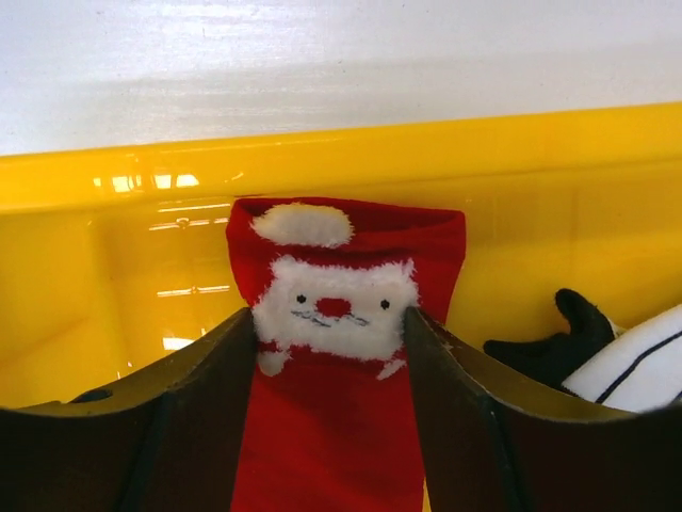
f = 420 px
Let me know the depth of the striped sock at [634, 373].
Approximately 0.123 meters.
Estimate depth: the red sock at [346, 240].
Approximately 0.122 meters.
How far does the yellow tray at [129, 181] lie from the point of view of this shot?
Approximately 0.082 meters.
In this picture, how far from the camera is the spot at [512, 262]?
Approximately 0.151 meters.
I need to know which is nearer the camera, the spot at [637, 62] or the spot at [21, 362].
The spot at [21, 362].
